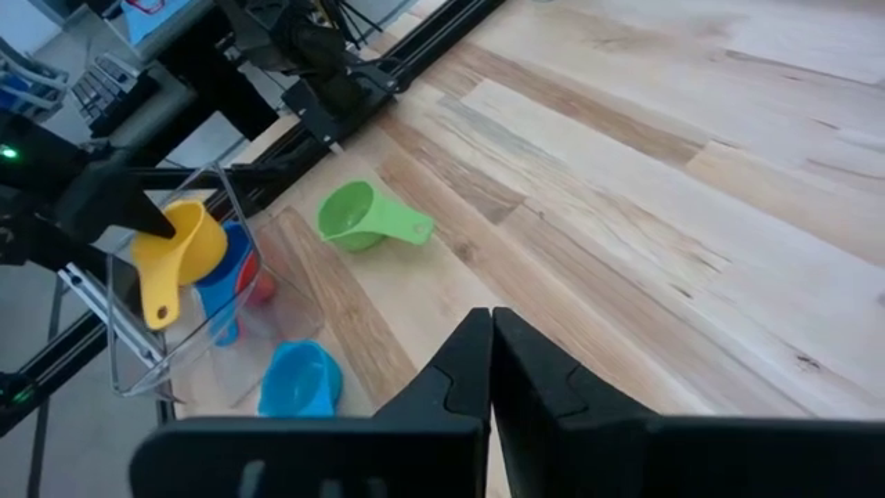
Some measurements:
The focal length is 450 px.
Q: How far apart are the jaw tips and the medium blue cup at (302, 378) in meters?
A: 0.328 metres
Q: How far is the yellow plastic measuring cup at (176, 260) from me, looking through this camera in meters?
A: 0.399 metres
Q: Can you tell me the distance from the gripper's fingers to the green cup at (364, 216) in meters?
A: 0.371 metres
